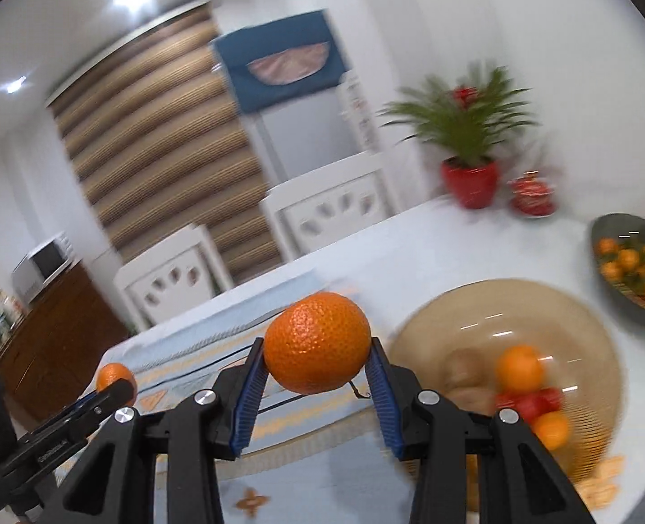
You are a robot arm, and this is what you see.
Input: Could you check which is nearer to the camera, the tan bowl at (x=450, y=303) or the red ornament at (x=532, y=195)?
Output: the tan bowl
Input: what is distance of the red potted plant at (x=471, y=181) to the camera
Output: 21.5 inches
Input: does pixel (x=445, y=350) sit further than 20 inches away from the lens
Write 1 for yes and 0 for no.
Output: 0
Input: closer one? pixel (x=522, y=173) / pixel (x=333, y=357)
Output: pixel (x=333, y=357)
